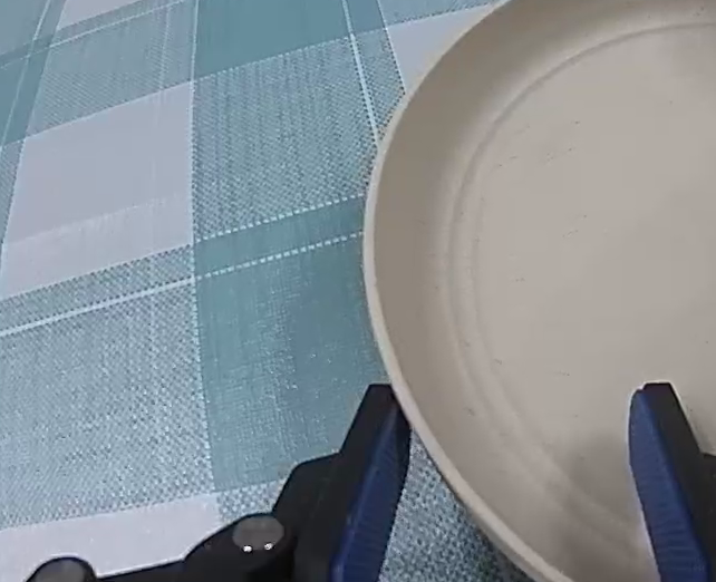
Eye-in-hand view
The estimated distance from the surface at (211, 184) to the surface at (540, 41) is 10.6cm.
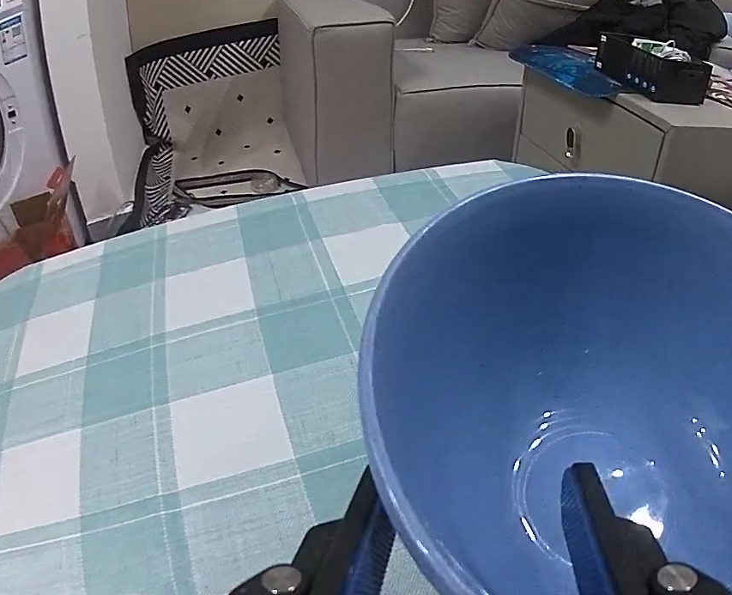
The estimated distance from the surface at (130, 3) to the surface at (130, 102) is 34.6cm.
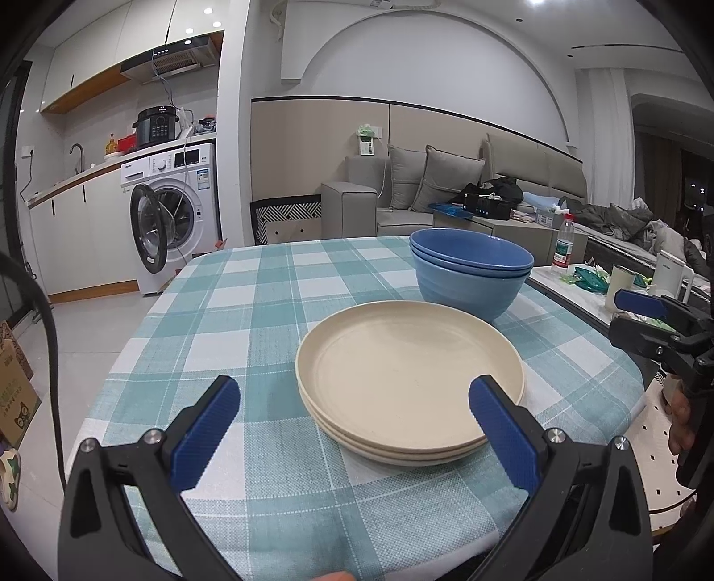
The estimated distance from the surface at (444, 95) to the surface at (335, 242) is 201.4cm.
